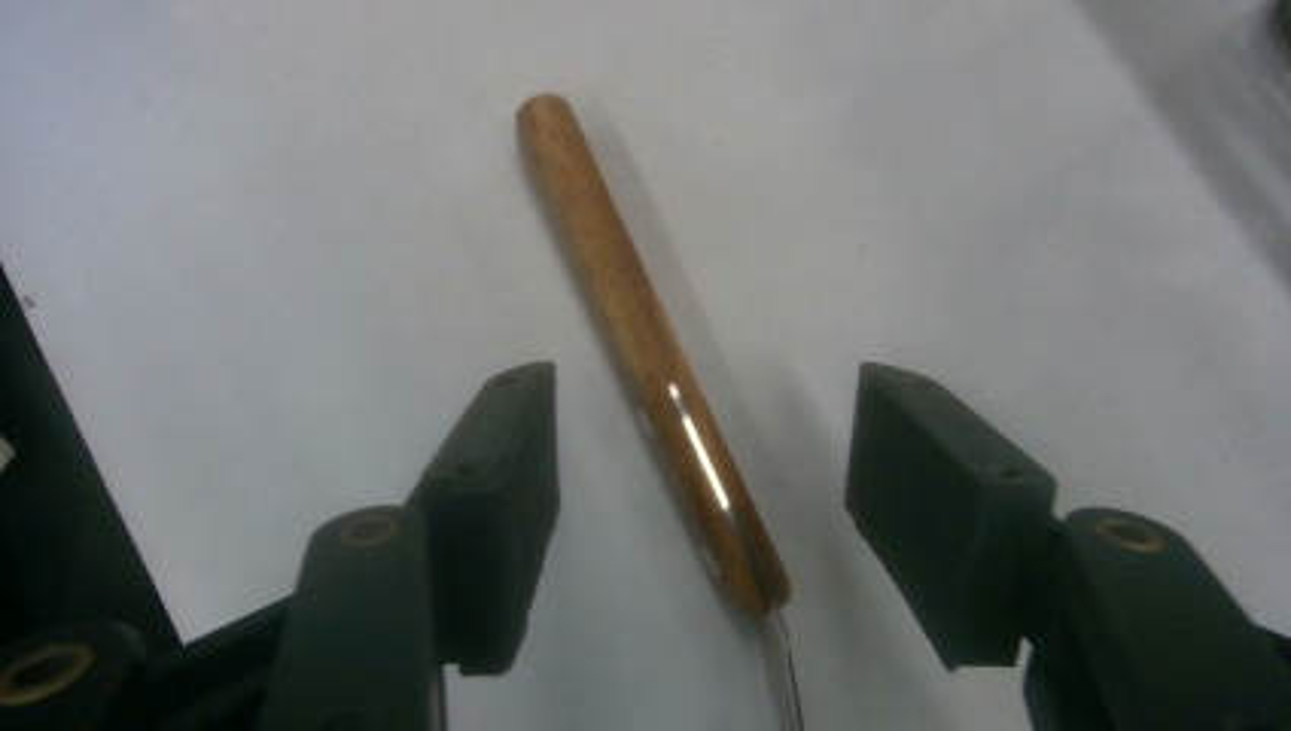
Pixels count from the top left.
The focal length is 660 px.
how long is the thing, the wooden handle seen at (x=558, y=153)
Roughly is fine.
97 millimeters
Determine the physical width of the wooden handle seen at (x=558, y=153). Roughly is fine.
10 millimeters
